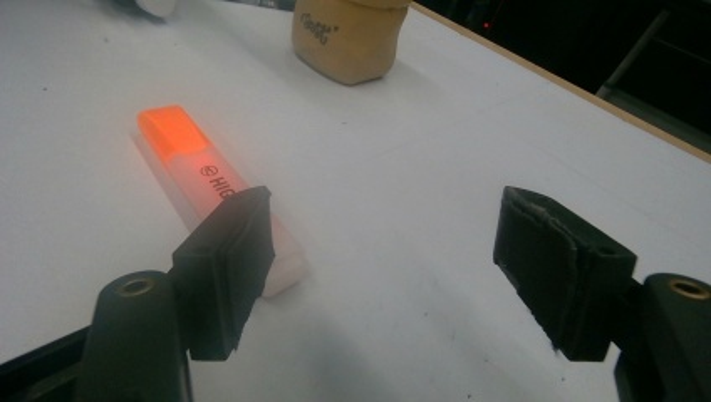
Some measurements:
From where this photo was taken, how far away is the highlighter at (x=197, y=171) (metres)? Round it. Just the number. 0.16
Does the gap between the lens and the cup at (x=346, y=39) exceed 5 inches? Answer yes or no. yes
